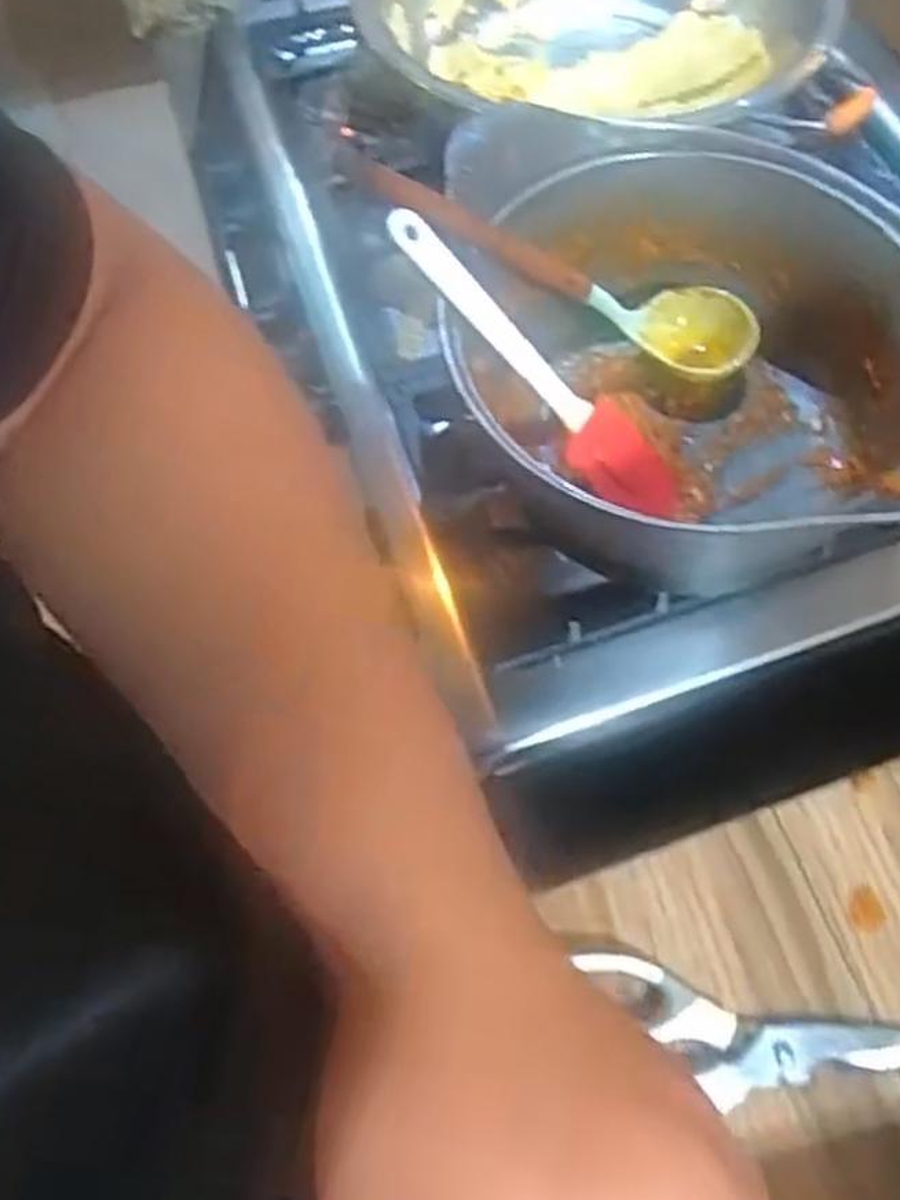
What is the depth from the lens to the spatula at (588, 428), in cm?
60.4
